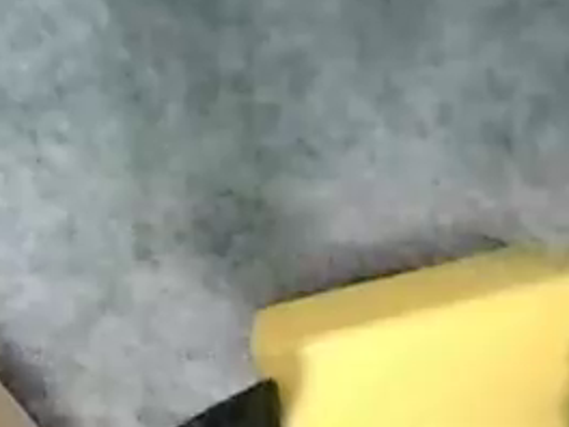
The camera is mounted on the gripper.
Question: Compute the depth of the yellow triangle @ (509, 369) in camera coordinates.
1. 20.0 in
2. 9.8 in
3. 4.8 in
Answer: 3

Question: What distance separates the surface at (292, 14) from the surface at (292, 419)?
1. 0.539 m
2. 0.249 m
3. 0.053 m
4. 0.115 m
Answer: 3

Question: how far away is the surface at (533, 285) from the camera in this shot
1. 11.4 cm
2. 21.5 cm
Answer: 1

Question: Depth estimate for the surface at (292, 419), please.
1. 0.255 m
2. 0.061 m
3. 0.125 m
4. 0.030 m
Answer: 3

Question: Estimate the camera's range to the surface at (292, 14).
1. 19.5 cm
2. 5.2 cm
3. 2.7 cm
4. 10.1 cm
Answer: 4

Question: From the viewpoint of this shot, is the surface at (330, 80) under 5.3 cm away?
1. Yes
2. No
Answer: 2

